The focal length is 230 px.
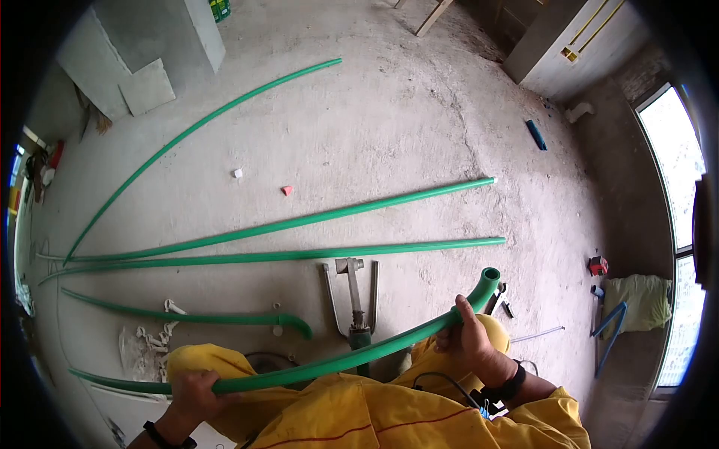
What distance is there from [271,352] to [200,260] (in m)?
0.38

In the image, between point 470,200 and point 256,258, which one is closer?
point 256,258

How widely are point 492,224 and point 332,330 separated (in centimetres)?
67.7

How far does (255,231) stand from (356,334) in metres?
0.44

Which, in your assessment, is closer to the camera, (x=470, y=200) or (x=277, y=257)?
(x=277, y=257)

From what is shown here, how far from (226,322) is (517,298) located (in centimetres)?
105.0

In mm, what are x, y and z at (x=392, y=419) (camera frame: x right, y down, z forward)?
(42, 233, 213)

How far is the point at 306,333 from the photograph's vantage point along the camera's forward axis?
2.025 ft

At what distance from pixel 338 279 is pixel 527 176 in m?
0.94

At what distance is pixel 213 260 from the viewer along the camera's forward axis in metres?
0.64

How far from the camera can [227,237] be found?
677 millimetres

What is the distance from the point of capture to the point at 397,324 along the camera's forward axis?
0.67m

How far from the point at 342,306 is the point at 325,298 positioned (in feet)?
0.19

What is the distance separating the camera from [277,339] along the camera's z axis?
607mm

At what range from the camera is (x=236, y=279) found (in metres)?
0.64

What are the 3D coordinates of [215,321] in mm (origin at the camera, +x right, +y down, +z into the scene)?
(-473, 293, 607)

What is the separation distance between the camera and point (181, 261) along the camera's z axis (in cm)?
62.0

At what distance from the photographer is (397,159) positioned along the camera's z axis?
774mm

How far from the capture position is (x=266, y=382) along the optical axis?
281 millimetres

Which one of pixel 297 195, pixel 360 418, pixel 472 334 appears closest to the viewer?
pixel 360 418

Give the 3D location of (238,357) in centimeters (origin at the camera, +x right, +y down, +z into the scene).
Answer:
(-24.6, 25.5, 37.0)

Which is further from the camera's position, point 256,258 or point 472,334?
point 256,258

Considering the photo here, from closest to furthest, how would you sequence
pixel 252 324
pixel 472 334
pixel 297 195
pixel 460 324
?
1. pixel 472 334
2. pixel 460 324
3. pixel 252 324
4. pixel 297 195
